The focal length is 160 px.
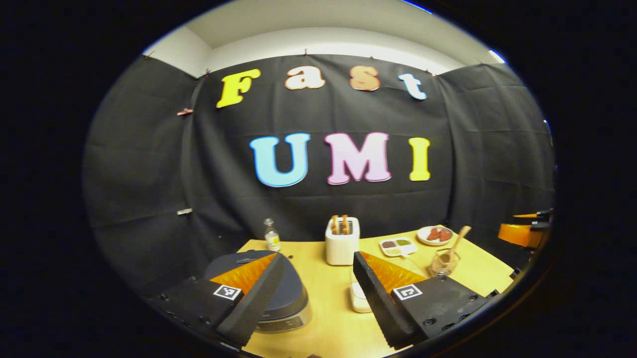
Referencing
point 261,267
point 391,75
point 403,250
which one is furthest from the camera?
point 391,75

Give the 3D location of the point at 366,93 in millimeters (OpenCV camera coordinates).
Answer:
(271, -570, 744)

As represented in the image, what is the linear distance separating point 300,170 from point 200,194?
0.661 metres

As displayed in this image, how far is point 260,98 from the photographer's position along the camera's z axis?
790mm

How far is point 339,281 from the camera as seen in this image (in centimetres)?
43.8

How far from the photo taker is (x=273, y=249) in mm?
654

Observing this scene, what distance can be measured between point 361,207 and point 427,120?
2.249ft

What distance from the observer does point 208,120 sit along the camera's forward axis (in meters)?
0.778

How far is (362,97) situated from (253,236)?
1090 millimetres

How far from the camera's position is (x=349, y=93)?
75.5 centimetres

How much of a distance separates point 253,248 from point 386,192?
0.764 m

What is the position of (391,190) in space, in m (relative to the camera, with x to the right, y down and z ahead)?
(0.386, 0.056, 0.782)

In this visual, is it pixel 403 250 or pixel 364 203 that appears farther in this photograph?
pixel 364 203

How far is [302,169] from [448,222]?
89.3 cm

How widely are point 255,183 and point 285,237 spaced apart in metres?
0.377

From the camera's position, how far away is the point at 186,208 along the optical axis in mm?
715

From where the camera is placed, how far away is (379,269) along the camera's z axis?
9.9 cm

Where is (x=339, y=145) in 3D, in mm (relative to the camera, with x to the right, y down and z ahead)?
(109, -214, 806)

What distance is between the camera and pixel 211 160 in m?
0.784

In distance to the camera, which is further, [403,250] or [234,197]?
[234,197]

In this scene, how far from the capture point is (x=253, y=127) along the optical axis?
80.8cm

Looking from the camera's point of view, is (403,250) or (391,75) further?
(391,75)

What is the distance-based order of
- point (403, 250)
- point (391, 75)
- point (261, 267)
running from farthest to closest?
point (391, 75), point (403, 250), point (261, 267)
